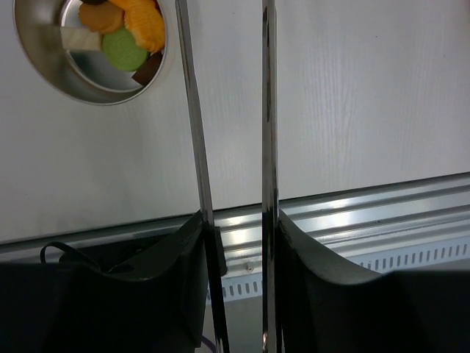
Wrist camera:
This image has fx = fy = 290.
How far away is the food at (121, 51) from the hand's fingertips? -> 0.209 m
